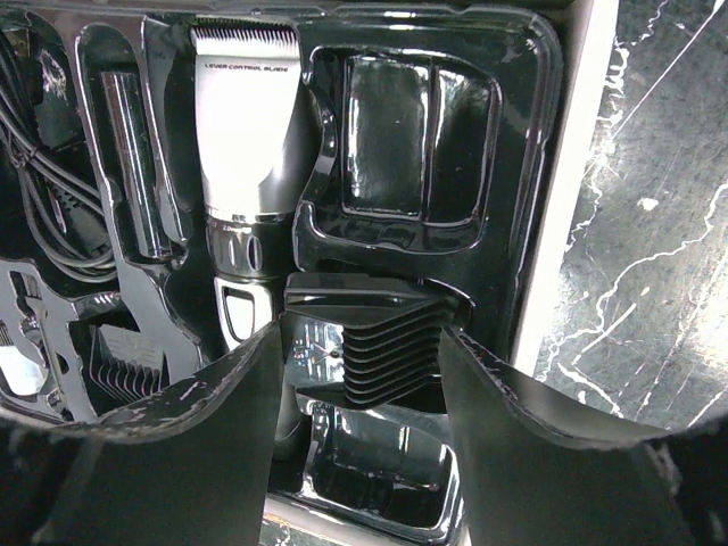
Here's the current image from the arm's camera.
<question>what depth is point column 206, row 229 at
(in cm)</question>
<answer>About 15.8cm.</answer>
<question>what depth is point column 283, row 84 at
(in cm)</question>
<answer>About 13.4cm.</answer>
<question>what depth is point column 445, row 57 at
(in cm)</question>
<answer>About 11.0cm.</answer>
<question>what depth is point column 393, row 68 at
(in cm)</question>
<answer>About 12.1cm.</answer>
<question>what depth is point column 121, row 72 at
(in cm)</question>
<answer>About 13.9cm.</answer>
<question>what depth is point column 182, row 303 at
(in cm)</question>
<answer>About 17.5cm.</answer>
